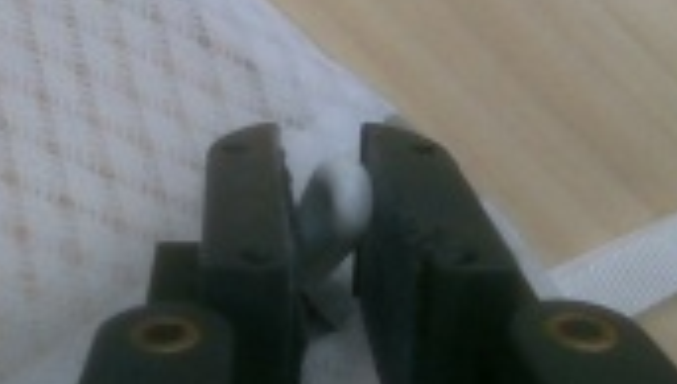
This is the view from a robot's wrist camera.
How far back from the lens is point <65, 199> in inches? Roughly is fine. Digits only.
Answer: 5
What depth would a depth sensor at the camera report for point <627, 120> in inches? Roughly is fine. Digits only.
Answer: 6
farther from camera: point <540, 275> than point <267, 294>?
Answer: Yes.
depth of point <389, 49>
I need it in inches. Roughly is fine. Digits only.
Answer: 6
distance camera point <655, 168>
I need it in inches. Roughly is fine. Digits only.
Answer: 6
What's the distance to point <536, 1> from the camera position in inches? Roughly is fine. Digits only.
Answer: 6
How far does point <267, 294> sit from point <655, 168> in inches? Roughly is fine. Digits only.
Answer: 4
